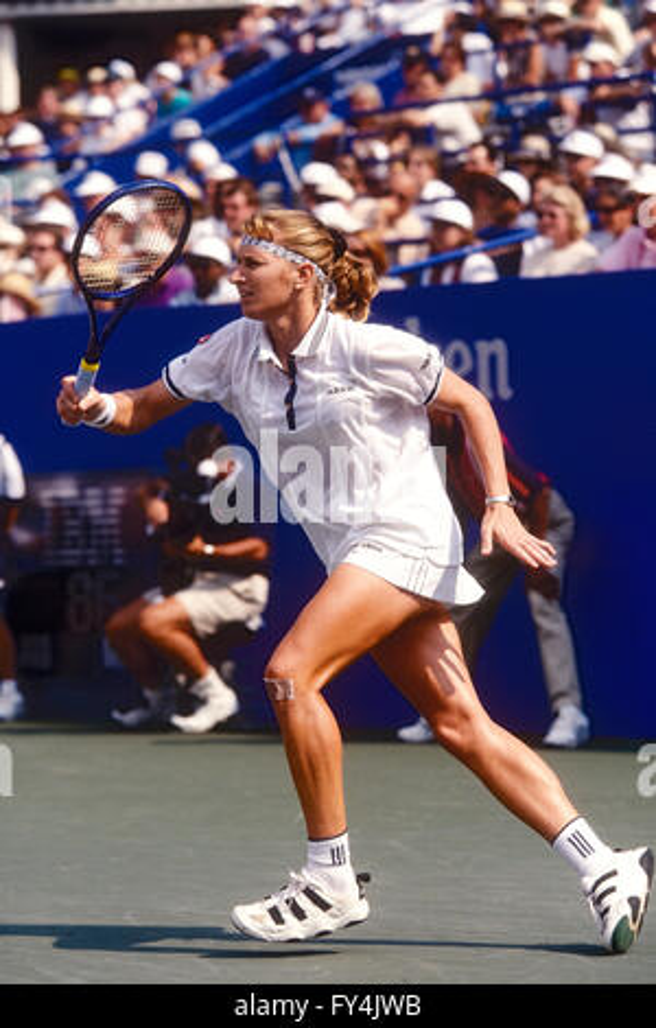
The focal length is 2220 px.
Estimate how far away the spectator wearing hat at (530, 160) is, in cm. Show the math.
Opposite edges: (545, 136), (519, 171)
Actual size ≈ 28.0 cm
Size in the image = √((545 − 519)² + (171 − 136)²) = 44 px
Distance = focal length × actual size / size in the image = 2220 × 28.0 / 44 = 1412.7 cm
